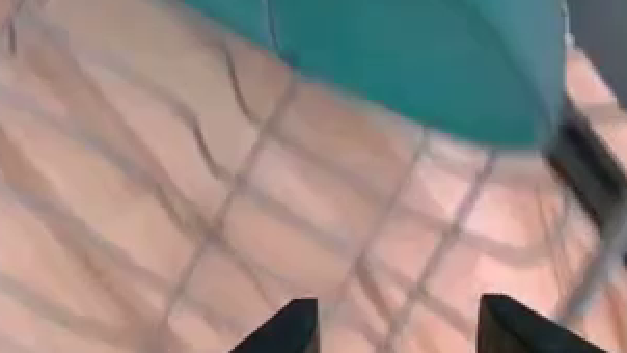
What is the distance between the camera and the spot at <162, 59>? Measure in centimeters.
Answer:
31.6 cm
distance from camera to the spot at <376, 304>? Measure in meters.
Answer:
0.317 m
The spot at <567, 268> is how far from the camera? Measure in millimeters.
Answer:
321 mm
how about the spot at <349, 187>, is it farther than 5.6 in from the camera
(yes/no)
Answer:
yes
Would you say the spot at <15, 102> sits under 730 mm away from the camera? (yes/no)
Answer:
yes
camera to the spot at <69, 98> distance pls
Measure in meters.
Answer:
0.313 m
